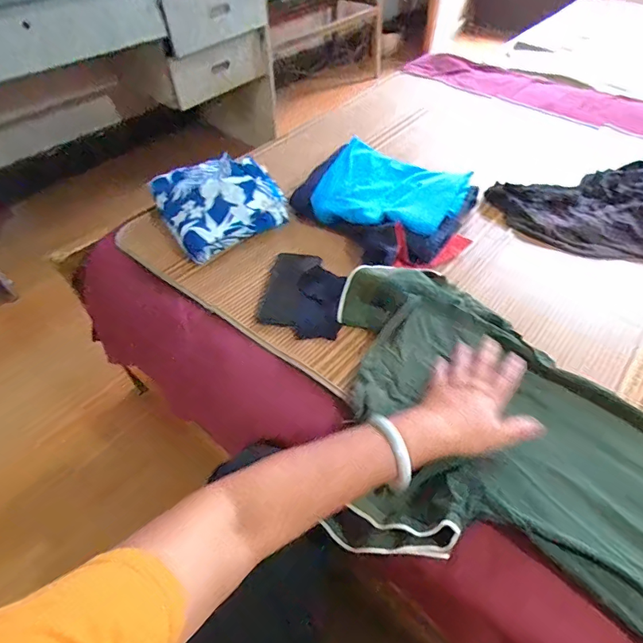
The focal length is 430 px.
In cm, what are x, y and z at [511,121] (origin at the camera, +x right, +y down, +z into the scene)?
(46.2, -48.7, 103.9)

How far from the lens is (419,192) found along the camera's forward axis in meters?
0.756

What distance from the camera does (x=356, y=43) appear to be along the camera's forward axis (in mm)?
2127

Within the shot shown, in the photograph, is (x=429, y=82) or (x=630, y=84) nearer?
(x=429, y=82)

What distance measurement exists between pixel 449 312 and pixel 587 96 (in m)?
0.925

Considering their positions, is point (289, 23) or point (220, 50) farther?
point (289, 23)

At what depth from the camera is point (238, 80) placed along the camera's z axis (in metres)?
1.433

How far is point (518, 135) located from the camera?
0.998m

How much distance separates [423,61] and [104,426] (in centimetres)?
131.3

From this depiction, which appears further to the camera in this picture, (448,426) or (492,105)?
(492,105)

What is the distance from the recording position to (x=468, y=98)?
1099 mm

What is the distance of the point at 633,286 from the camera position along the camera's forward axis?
26.60 inches

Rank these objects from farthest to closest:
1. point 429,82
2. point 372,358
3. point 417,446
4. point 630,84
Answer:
point 630,84, point 429,82, point 372,358, point 417,446

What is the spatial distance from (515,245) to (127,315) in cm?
74.8

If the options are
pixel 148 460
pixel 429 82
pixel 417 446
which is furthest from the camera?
pixel 429 82

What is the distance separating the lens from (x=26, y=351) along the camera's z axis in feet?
3.803

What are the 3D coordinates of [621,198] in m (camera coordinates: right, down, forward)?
(0.548, -0.224, 0.779)

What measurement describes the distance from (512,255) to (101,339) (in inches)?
31.86

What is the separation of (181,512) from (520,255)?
64.9 centimetres

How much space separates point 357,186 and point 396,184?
0.081m

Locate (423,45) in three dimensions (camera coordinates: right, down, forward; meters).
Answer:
(0.548, -1.486, 2.292)

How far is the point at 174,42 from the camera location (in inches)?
45.39

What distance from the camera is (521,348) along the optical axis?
0.558 meters
